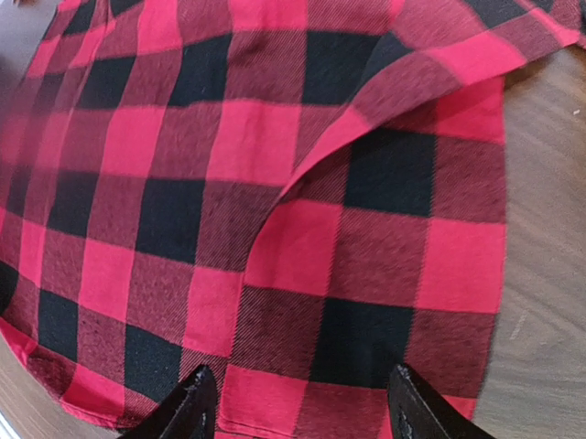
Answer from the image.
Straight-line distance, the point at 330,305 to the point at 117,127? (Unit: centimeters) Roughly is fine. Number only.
15
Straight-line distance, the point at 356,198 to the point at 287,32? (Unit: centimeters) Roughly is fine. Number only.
9
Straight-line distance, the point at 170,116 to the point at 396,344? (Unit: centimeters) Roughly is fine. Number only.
16
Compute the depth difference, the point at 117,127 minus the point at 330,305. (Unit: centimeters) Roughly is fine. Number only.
3
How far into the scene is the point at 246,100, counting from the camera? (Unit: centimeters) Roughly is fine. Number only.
15
